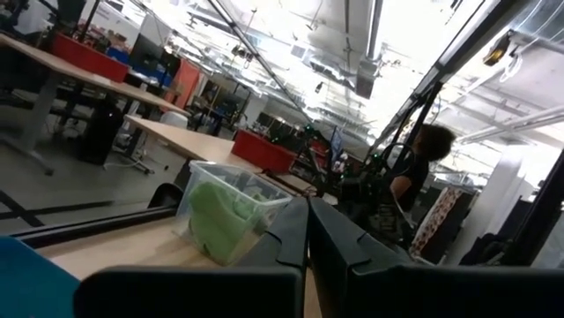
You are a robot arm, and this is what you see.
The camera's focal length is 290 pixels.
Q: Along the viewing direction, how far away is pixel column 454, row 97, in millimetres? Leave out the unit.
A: 4737
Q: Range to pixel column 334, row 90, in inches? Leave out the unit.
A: 219
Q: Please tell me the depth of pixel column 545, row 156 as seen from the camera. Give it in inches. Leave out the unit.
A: 164
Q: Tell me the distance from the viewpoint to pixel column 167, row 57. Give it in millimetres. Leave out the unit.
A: 4864
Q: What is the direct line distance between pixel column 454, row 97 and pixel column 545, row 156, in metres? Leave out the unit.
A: 1.53
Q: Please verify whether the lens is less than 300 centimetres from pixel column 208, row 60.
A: No
